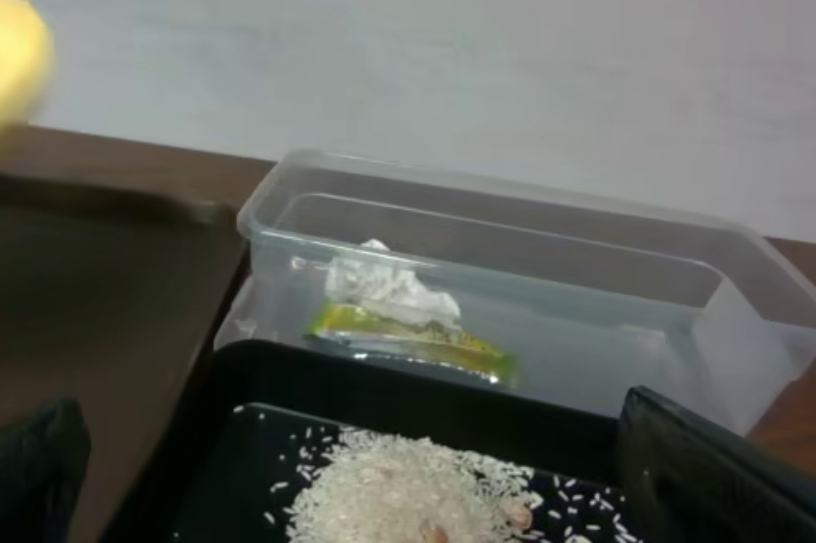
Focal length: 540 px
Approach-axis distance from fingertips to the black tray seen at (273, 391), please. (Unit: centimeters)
17.0 centimetres

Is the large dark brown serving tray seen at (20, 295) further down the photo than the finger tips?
no

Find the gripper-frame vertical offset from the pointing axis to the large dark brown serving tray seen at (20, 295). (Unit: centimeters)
down: 11.8 centimetres

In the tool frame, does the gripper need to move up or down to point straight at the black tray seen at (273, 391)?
down

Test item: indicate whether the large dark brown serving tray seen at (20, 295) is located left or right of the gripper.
left

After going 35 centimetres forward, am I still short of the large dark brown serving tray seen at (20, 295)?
no

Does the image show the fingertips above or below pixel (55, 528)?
above

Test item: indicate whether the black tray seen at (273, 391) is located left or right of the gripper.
left

